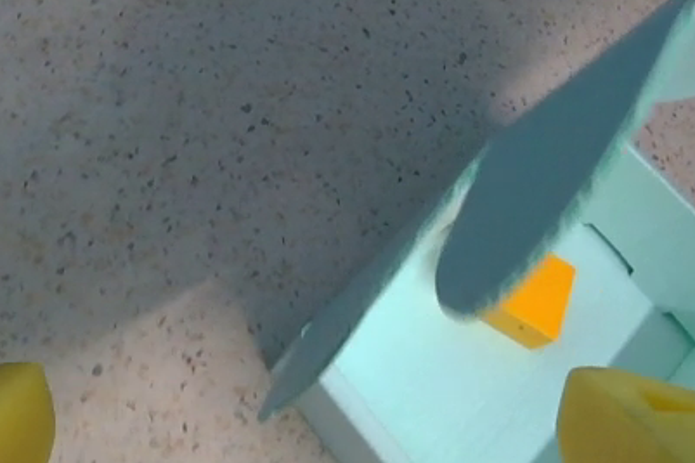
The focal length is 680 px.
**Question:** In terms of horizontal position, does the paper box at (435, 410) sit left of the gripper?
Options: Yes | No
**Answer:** No

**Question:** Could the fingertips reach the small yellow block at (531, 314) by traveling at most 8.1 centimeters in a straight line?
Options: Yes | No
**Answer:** No

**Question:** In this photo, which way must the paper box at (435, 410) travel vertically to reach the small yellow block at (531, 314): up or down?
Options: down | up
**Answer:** up

